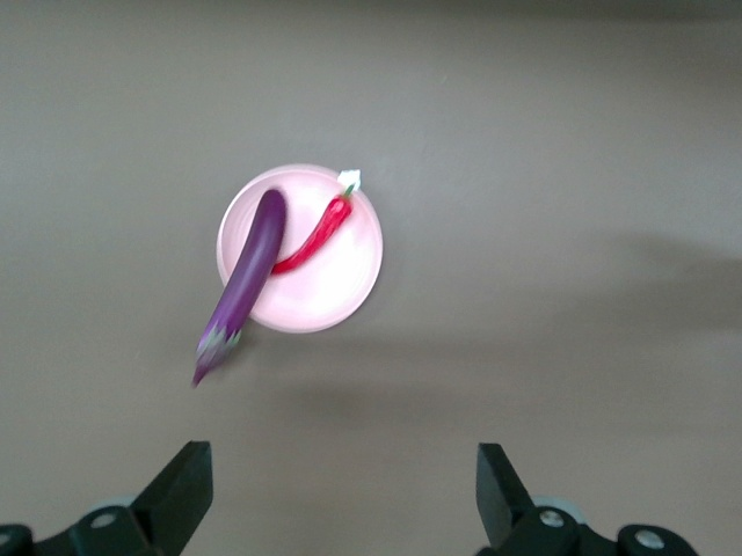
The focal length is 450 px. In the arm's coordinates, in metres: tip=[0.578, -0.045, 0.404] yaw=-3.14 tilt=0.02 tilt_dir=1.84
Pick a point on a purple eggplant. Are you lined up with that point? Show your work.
Purple eggplant: pixel (259, 255)
Where the gripper would land: (364, 299)
Error right in the picture ≈ -0.119 m
Error up in the picture ≈ 0.057 m
Picture right, in the arm's axes = (cos(yaw), sin(yaw)) = (cos(-3.14), sin(-3.14)) = (-1.000, -0.002)
Picture up, in the arm's axes = (-sin(yaw), cos(yaw)) = (0.002, -1.000)
Move = error right × picture right + error up × picture up = -0.119 × (-1.000, -0.002) + 0.057 × (0.002, -1.000) = (0.119, -0.057) m
Goal = tip + move = (0.578, -0.045) + (0.119, -0.057) = (0.697, -0.102) m
Distance to move = √(0.119² + (-0.057)²) = 0.132 m
Lined up (within 0.02 m)? 0.132 ≥ 0.02, so no
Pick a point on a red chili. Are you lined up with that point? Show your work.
Red chili: pixel (339, 209)
Where the gripper would land: (364, 299)
Error right in the picture ≈ -0.028 m
Error up in the picture ≈ 0.109 m
Picture right, in the arm's axes = (cos(yaw), sin(yaw)) = (cos(-3.14), sin(-3.14)) = (-1.000, -0.002)
Picture up, in the arm's axes = (-sin(yaw), cos(yaw)) = (0.002, -1.000)
Move = error right × picture right + error up × picture up = -0.028 × (-1.000, -0.002) + 0.109 × (0.002, -1.000) = (0.028, -0.109) m
Goal = tip + move = (0.578, -0.045) + (0.028, -0.109) = (0.606, -0.154) m
Distance to move = √(0.028² + (-0.109)²) = 0.113 m
Lined up (within 0.02 m)? 0.113 ≥ 0.02, so no
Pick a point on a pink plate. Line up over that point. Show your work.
Pink plate: pixel (313, 298)
Where the gripper would land: (364, 299)
Error right in the picture ≈ -0.064 m
Error up in the picture ≈ 0.000 m
Picture right, in the arm's axes = (cos(yaw), sin(yaw)) = (cos(-3.14), sin(-3.14)) = (-1.000, -0.002)
Picture up, in the arm's axes = (-sin(yaw), cos(yaw)) = (0.002, -1.000)
Move = error right × picture right + error up × picture up = -0.064 × (-1.000, -0.002) + 0.000 × (0.002, -1.000) = (0.064, 0.000) m
Goal = tip + move = (0.578, -0.045) + (0.064, 0.000) = (0.642, -0.045) m
Distance to move = √(0.064² + 0.000²) = 0.064 m
Lined up before the move (within 0.02 m)? 0.064 ≥ 0.02, so no
